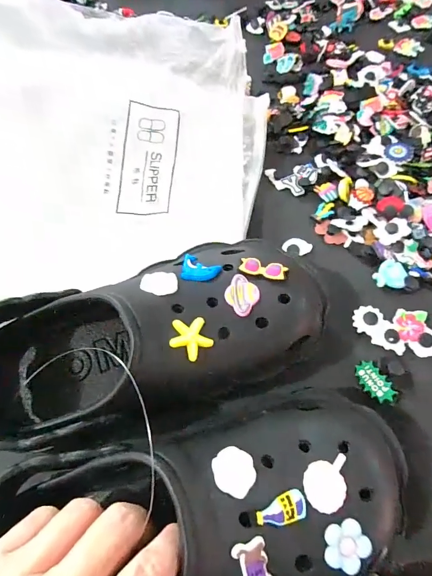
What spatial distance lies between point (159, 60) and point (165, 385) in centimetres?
34.2

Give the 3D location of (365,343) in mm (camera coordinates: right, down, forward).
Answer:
(123, 45, 294)

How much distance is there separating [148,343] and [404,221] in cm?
26.0

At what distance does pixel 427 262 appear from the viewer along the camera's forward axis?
1.030ft

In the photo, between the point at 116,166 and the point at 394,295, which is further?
the point at 116,166

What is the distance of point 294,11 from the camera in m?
0.509

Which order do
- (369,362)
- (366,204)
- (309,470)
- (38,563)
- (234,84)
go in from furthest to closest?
(234,84) → (366,204) → (369,362) → (309,470) → (38,563)

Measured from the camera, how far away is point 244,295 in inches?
8.93

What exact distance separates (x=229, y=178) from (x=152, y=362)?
0.215 m

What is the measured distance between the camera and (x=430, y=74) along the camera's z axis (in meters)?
0.434

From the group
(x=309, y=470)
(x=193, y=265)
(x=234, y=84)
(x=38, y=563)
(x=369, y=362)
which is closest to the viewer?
(x=38, y=563)

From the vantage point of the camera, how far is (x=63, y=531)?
6.21 inches

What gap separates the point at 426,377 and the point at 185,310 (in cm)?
20.1

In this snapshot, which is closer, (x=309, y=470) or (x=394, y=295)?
(x=309, y=470)

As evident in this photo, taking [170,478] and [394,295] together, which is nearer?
[170,478]

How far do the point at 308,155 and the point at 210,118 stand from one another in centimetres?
11.3

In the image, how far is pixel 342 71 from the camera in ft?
1.452

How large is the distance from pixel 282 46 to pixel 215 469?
0.511m

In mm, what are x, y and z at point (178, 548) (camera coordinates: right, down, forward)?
(-16, 114, 156)

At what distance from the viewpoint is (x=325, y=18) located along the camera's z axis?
0.503 metres

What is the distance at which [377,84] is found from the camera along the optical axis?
42.2 cm

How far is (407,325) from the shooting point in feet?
0.945

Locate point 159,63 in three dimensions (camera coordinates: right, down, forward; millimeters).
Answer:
(-59, -234, 372)
